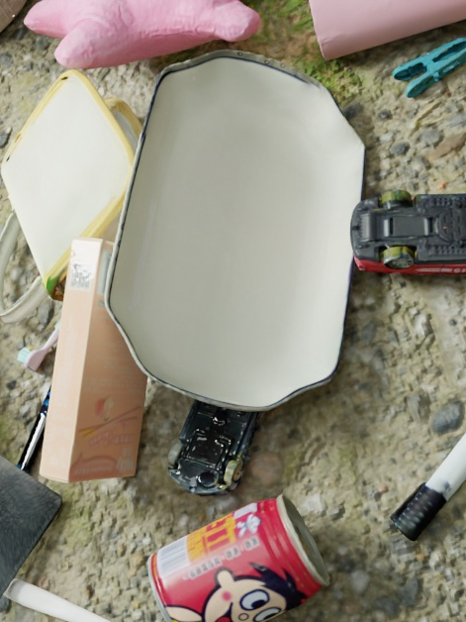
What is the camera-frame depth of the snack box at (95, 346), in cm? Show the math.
Edges: (111, 244), (75, 483)
Real span across the view ≈ 16.2 cm
Span in pixels = √((111 - 75)² + (483 - 244)²) = 242 px
Focal length ≈ 910 px
Depth = focal length × real span / span in pixels = 910 × 16.2 / 242 = 60.9 cm
